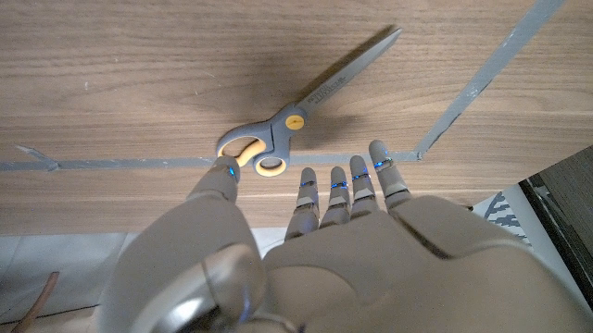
Prompt: From where this photo was taken, how far away is the scissors at pixel <281, 139>?
(1) 4 in (2) 8 in
Response: (2)

Prompt: depth from camera for the surface at <345, 148>
(1) 10 in (2) 17 in
Response: (1)

Prompt: Depth to the surface at <246, 214>, please.
(1) 35 in (2) 73 in (3) 16 in (4) 8 in
Response: (3)

Prompt: Give me the depth of the surface at <97, 259>.
(1) 9 in (2) 18 in
Response: (2)

Prompt: how much deeper in the frame is the surface at <476, 152> than the surface at <294, 131>
(1) 3 in (2) 2 in
Response: (1)

Prompt: Is the surface at <73, 100> less than 5 in away from where the picture was taken?
(1) Yes (2) No
Response: (2)

Prompt: Report the depth value at the surface at <144, 37>.
(1) 8 in (2) 6 in
Response: (2)

